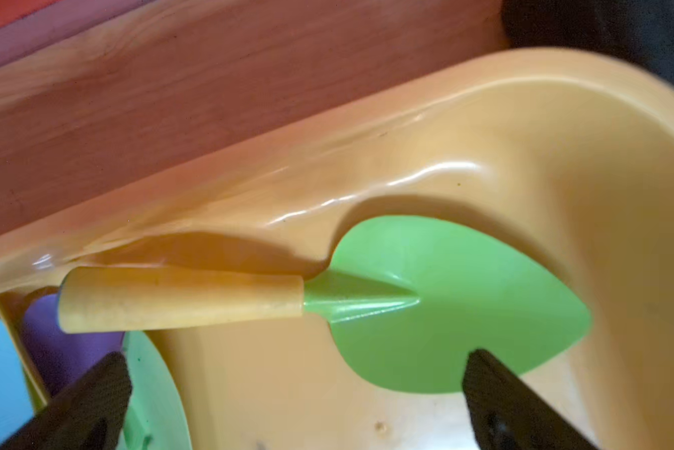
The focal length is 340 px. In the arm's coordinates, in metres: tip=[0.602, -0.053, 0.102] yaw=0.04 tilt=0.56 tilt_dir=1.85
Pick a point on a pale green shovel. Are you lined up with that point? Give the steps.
Pale green shovel: at (156, 406)
Where the gripper would land: (312, 306)
Error right in the image ~ -0.071 m
Error up in the image ~ -0.043 m
Image right, in the arm's axes = (cos(yaw), sin(yaw)) = (cos(0.04), sin(0.04)) = (0.999, 0.040)
Image up, in the arm's axes = (-sin(yaw), cos(yaw)) = (-0.040, 0.999)
Move = error right * image right + error up * image up = -0.071 * (0.999, 0.040) + (-0.043) * (-0.040, 0.999) = (-0.069, -0.046) m
New position = tip + move = (0.602, -0.053) + (-0.069, -0.046) = (0.533, -0.099) m
Distance to move = sqrt((-0.069)**2 + (-0.046)**2) = 0.083 m
Lined up (within 0.02 m)? 0.083 >= 0.02, so no
